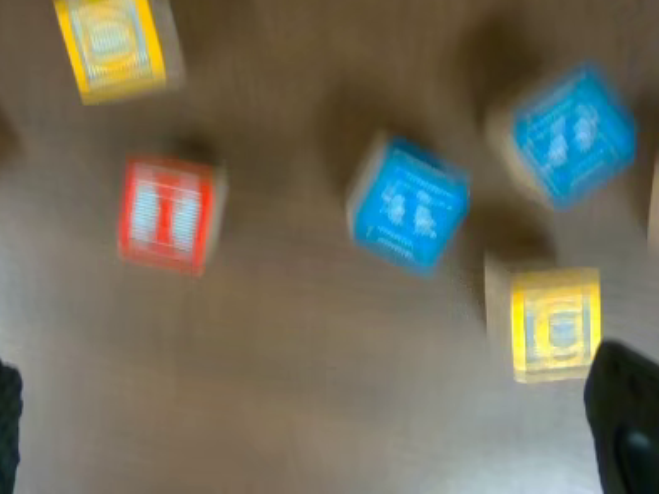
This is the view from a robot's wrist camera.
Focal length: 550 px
Image-frame vertical shift to point the jaws at the cube at x=112, y=9 ... up
the cube at x=112, y=9 sideways distance from gripper ... left 5.5 centimetres
